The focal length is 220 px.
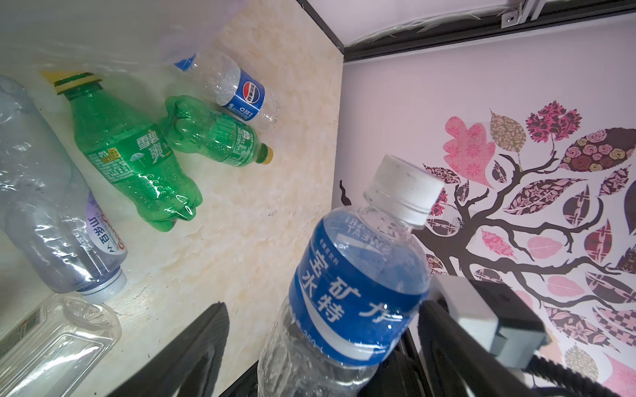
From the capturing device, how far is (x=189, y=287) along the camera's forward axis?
320mm

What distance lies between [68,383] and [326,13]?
0.71m

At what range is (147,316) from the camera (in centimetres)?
27.8

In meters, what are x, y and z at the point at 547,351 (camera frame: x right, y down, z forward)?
(0.503, 0.339, 0.494)

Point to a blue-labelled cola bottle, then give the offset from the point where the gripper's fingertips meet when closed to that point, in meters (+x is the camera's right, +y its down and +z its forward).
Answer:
(237, 90), offset (-0.110, -0.173, 0.199)

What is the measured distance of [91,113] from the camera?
7.43 inches

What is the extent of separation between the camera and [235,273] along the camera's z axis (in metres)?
0.39

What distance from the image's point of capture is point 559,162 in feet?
1.57

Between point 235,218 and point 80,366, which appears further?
point 235,218

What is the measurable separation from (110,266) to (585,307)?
80.6 cm

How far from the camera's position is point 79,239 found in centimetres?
18.3

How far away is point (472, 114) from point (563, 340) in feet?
1.67

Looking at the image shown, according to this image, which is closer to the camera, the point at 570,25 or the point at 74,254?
the point at 74,254

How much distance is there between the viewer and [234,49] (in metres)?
0.34

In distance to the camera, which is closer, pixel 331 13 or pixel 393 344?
pixel 393 344

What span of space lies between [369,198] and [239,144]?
0.24 meters

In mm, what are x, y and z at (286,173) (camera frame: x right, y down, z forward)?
(-76, -32, 482)

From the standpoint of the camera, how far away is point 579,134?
1.521 feet
